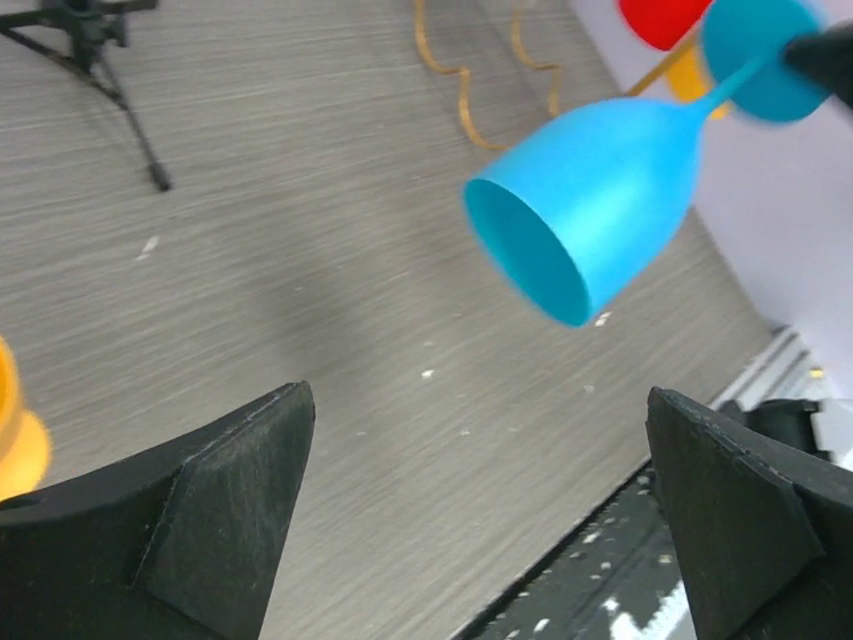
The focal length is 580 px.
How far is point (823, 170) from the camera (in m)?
0.727
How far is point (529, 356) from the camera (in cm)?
57.9
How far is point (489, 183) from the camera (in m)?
0.232
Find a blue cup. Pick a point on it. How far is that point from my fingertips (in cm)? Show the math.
Where the fingertips would meet: at (475, 392), depth ≈ 14.9 cm
Blue cup: at (576, 206), depth ≈ 21.8 cm
Ahead = object depth − fingertip depth = 21.8 − 14.9 = 6.9 cm
Right of the fingertips ≈ 3.7 cm
Down from the fingertips ≈ -6.2 cm
Straight-line distance = √(ahead² + right² + down²) = √(6.9² + 3.7² + (-6.2)²) = 10.0 cm
